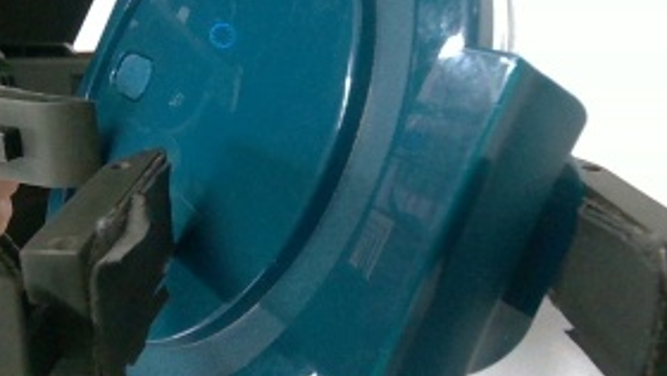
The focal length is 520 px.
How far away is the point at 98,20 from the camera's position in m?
0.375

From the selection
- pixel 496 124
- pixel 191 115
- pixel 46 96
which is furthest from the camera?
pixel 46 96

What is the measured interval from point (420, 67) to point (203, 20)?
6.9 centimetres

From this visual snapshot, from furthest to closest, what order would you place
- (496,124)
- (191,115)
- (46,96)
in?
1. (46,96)
2. (191,115)
3. (496,124)

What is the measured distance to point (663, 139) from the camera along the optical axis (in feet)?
0.376

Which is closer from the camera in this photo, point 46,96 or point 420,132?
point 420,132

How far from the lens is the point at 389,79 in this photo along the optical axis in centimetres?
7.0

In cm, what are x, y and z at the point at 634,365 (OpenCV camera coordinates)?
(3.8, 2.3, 7.0)

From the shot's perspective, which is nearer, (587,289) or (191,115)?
(587,289)

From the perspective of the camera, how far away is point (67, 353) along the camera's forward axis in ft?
0.209

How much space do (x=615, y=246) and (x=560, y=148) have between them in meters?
0.017

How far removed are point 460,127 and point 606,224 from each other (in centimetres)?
2.7

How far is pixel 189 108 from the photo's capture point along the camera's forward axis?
11.0 cm

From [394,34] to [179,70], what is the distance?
68 millimetres

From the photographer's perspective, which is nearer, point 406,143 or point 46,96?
point 406,143

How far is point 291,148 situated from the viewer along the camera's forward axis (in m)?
0.078

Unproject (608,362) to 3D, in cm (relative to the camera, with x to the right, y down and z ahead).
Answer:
(3.8, 2.4, 7.5)

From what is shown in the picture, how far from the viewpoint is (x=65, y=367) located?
0.210ft

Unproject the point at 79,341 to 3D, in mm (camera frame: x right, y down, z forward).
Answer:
(-31, 19, 63)

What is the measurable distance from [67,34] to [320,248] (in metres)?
1.164

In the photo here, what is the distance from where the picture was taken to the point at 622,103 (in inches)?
4.78

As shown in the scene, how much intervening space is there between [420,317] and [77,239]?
0.144 ft

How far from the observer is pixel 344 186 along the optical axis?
0.072 meters
